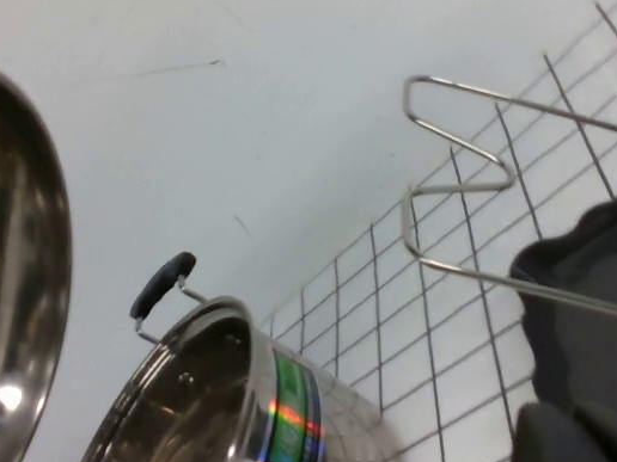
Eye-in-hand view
Is pixel (93,320) more remote from the camera than pixel (508,262)? Write 1 for yes and 0 for no.
1
Okay, pixel (258,445) versus pixel (246,226): which one's closer to the camera? Answer in a sentence.
From the camera's viewpoint, the closer of pixel (258,445) and pixel (246,226) is pixel (258,445).
Give me the depth of pixel (513,264). [centimetres] Answer in a sentence.
The depth of pixel (513,264) is 44.8 cm.
Pixel (258,196) vs pixel (219,0): is the first one nearer the camera? Write 1 for yes and 0 for no.
0
Determine the distance from pixel (513,264) to pixel (508,262). [centimetres] Answer in a sentence.
The distance separating pixel (513,264) and pixel (508,262) is roughly 4.7 cm.
What's the length of the vector from pixel (246,226) to pixel (219,0)? [centimetres] Answer in a sentence.
In the real scene, pixel (246,226) and pixel (219,0) are separated by 20.9 cm, point to point.
